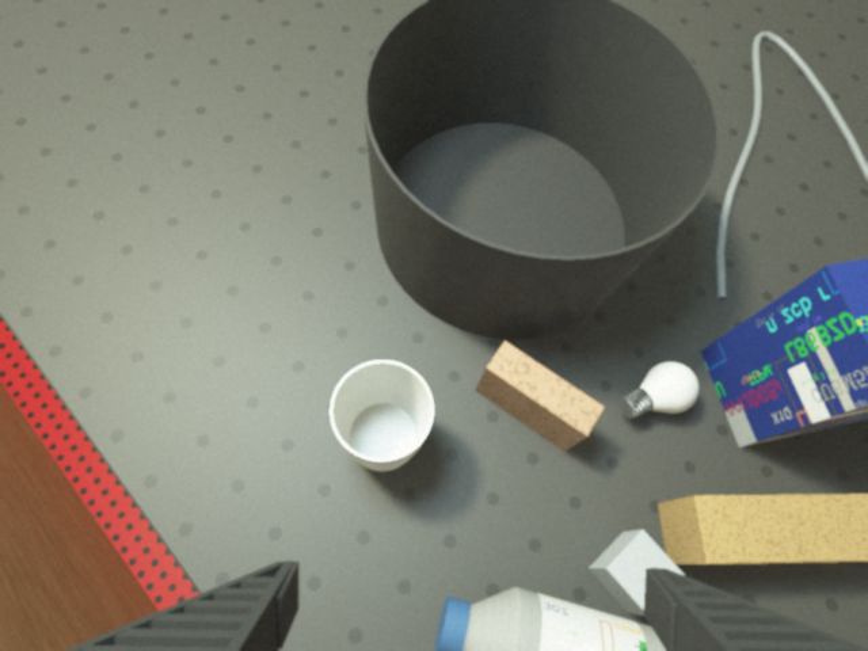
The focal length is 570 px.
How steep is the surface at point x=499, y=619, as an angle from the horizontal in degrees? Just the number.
45
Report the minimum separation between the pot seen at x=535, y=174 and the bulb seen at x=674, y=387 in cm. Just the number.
6.0
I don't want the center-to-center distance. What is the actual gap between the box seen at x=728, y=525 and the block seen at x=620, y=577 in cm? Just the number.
0.8
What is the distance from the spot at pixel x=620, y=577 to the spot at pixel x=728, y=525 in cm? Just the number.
7.2
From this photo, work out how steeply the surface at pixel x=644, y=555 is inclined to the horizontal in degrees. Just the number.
0
